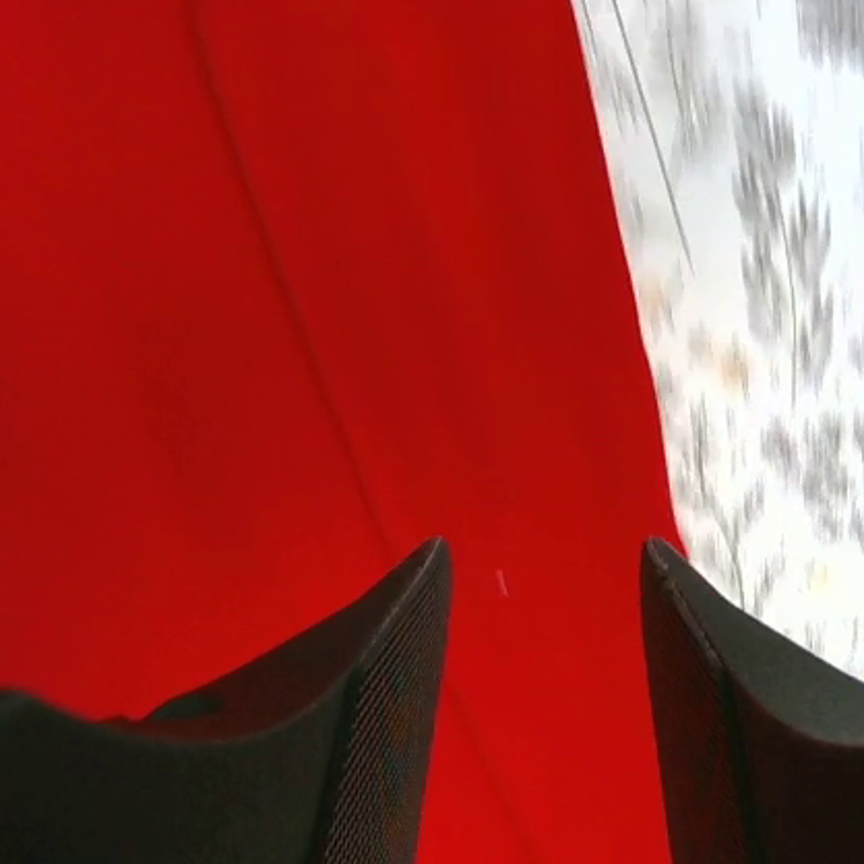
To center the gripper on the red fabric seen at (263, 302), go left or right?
From what I can see, left.
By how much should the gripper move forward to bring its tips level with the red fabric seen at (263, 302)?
Approx. 11.1 cm.
